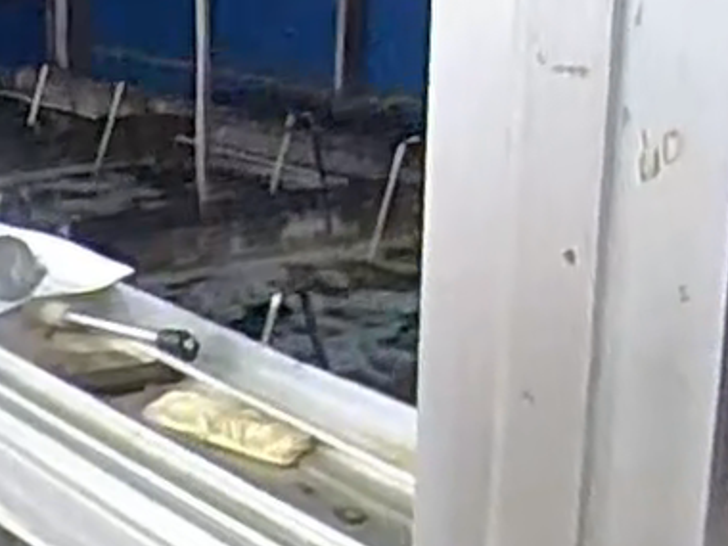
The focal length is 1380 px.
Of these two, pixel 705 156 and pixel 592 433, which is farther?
pixel 592 433

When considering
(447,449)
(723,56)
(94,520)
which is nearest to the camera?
(723,56)

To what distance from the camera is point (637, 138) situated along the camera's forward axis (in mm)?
264

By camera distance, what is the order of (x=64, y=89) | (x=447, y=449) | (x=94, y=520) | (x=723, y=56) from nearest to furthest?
(x=723, y=56) < (x=447, y=449) < (x=94, y=520) < (x=64, y=89)

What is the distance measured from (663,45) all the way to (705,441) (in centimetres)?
7.4

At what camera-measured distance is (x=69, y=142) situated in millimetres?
2693

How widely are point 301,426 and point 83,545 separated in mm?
81

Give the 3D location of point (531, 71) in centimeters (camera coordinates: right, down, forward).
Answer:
(3.3, -4.0, 27.7)

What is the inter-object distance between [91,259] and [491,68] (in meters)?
0.349

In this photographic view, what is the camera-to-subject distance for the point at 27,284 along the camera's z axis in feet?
1.938

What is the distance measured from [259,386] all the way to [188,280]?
1.186 m

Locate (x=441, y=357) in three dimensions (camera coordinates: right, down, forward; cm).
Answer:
(1.8, 1.9, 31.4)

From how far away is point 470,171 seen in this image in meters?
0.296

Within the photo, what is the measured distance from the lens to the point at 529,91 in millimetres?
278

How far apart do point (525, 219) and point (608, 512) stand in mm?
61

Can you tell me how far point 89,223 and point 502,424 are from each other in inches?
72.58

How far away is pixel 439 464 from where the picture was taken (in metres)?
0.318

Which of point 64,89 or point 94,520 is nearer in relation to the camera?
point 94,520

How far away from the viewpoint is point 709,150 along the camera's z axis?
0.252 meters

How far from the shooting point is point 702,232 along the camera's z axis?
0.840 ft

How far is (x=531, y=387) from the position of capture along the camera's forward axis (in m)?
0.289

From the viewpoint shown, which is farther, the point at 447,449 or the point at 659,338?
the point at 447,449

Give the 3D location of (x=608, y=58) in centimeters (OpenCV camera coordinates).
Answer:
(4.6, -4.0, 26.2)
